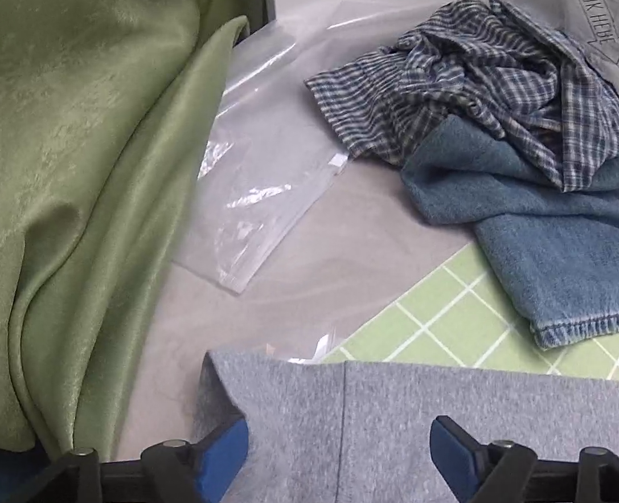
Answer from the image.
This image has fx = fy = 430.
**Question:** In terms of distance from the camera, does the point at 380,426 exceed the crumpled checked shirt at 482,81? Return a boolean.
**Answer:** false

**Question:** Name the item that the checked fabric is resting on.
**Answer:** The checked fabric is resting on the folded blue denim.

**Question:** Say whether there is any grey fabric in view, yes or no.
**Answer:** Yes, there is grey fabric in view.

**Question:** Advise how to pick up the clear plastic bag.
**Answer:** Pinch a loose edge of the thin plastic gently and lift it slowly so it doesn't tear or slip.

